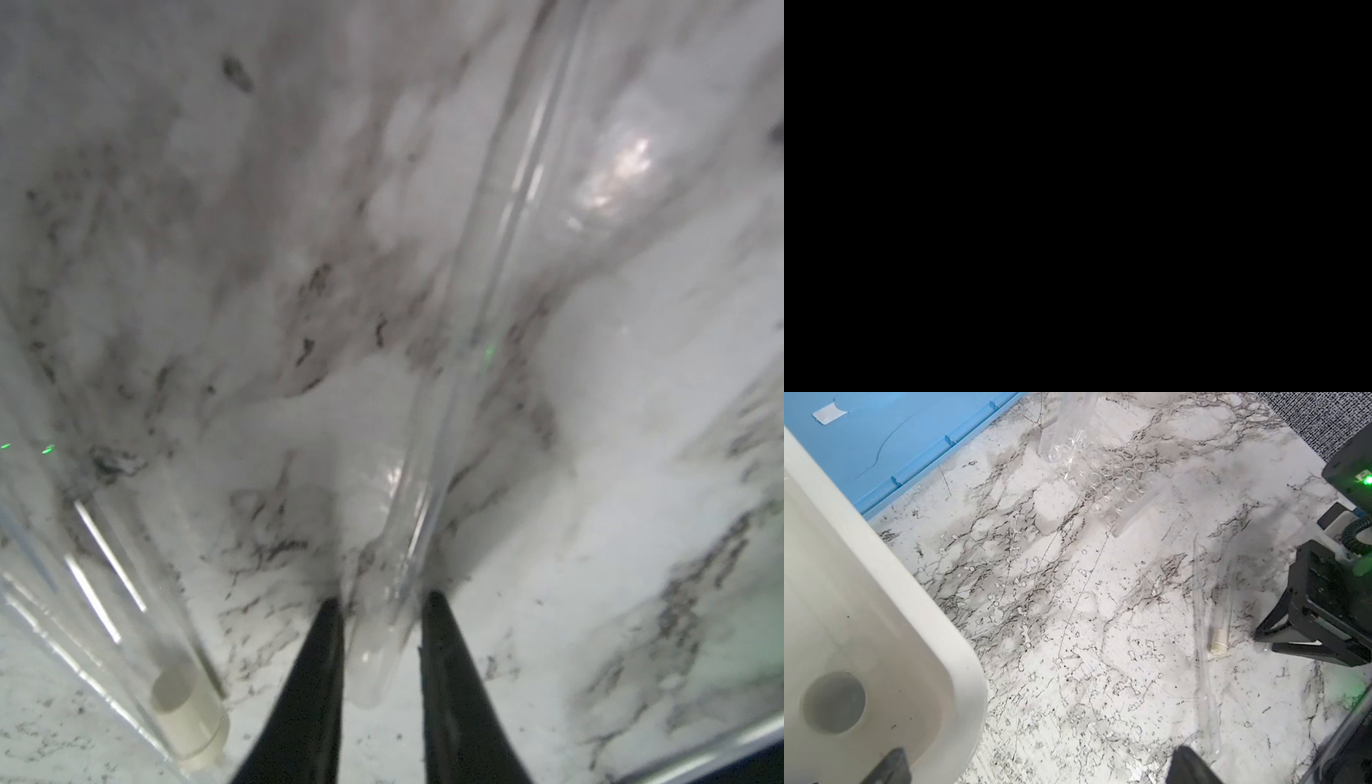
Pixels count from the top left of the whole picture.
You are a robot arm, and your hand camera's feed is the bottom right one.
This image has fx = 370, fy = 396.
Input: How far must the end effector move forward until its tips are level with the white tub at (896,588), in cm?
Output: 7.7 centimeters more.
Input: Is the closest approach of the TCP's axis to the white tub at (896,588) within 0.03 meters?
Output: no
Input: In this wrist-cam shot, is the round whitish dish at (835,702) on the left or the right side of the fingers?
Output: Easy: left.
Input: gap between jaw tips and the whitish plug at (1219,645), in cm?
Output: 31.9 centimeters in a straight line.
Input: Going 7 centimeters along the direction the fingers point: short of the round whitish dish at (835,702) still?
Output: yes
